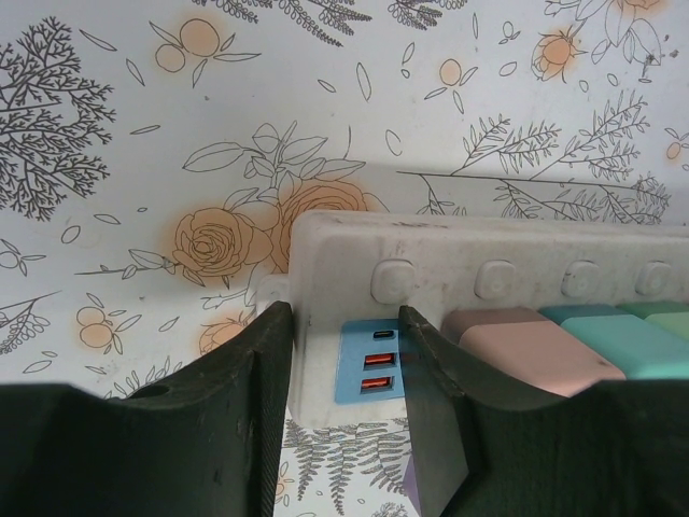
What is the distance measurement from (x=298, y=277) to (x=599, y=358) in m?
0.101

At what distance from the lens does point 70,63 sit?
123 millimetres

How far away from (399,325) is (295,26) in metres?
0.103

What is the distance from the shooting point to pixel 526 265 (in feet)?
0.522

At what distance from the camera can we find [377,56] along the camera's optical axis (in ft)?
0.489

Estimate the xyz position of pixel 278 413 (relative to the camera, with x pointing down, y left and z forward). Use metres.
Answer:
(0.040, 0.016, 0.110)

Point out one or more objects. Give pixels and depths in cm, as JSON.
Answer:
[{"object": "white power strip", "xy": [484, 242], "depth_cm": 15.2}]

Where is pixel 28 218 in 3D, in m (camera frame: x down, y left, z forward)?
(-0.013, 0.099, 0.132)

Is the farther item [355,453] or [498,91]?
[355,453]

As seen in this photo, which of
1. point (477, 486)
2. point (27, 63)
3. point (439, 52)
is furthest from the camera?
point (439, 52)

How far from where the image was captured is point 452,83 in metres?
0.161

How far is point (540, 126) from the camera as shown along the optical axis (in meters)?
0.179

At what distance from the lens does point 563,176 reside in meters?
0.191

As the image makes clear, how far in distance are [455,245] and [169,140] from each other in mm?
103

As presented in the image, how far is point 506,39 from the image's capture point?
0.161 meters

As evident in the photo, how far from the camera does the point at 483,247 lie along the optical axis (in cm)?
15.3

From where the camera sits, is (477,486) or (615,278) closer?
(477,486)

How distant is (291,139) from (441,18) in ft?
0.231
